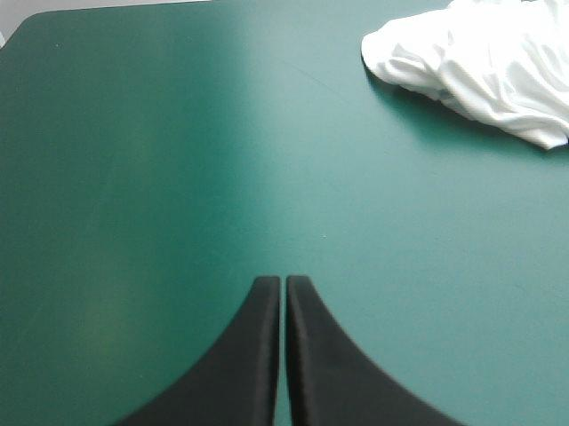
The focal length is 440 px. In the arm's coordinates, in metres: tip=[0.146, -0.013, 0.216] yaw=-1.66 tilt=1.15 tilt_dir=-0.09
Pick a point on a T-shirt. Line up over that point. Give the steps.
T-shirt: at (484, 67)
Where the gripper would land: below the picture
Error right in the picture ≈ 0.194 m
Error up in the picture ≈ 0.313 m
Picture right, in the arm's axes = (cos(yaw), sin(yaw)) = (cos(-1.66), sin(-1.66)) = (-0.089, -0.996)
Picture up, in the arm's axes = (-sin(yaw), cos(yaw)) = (0.996, -0.089)
Move = error right × picture right + error up × picture up = 0.194 × (-0.089, -0.996) + 0.313 × (0.996, -0.089) = (0.294, -0.221) m
Goal = tip + move = (0.146, -0.013) + (0.294, -0.221) = (0.440, -0.234) m
Distance to move = √(0.294² + (-0.221)²) = 0.368 m
Already lined up (within 0.02 m)? 0.368 ≥ 0.02, so no
